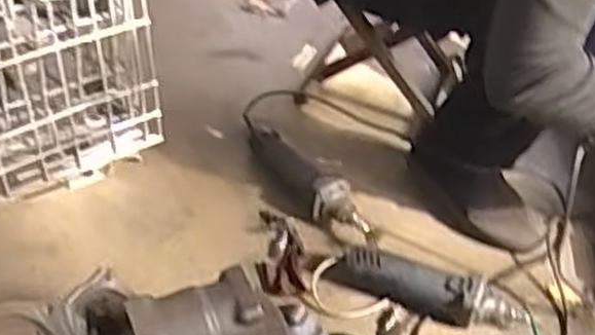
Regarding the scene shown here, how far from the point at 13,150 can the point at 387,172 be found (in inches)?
22.74

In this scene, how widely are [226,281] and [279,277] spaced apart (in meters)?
0.311

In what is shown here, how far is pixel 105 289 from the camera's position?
1.014 m

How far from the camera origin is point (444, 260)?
4.197 ft

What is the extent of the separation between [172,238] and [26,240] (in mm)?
202

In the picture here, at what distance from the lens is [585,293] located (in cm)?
119.3

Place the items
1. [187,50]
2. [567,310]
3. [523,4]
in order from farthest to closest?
1. [187,50]
2. [567,310]
3. [523,4]

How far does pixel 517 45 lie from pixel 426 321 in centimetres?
41.5

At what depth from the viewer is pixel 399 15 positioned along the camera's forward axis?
4.437ft

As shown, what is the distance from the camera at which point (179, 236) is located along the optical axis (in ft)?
4.059

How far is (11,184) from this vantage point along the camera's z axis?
1178mm

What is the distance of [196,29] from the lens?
165.8 centimetres

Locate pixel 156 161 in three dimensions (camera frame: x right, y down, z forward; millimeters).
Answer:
(-226, -9, 1375)

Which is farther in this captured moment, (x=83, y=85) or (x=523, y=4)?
(x=83, y=85)

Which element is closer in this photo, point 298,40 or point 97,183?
point 97,183

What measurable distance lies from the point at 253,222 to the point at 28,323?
50.6 centimetres

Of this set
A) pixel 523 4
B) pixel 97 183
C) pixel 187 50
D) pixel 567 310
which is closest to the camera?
pixel 523 4

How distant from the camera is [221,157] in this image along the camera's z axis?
4.633ft

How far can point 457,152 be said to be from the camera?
1288 mm

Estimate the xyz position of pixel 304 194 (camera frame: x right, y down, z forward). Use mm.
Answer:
(14, 44, 1314)

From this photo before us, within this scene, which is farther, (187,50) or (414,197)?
(187,50)

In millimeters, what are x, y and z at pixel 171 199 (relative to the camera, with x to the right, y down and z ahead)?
(-193, 51, 1307)

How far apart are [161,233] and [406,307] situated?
0.374 metres
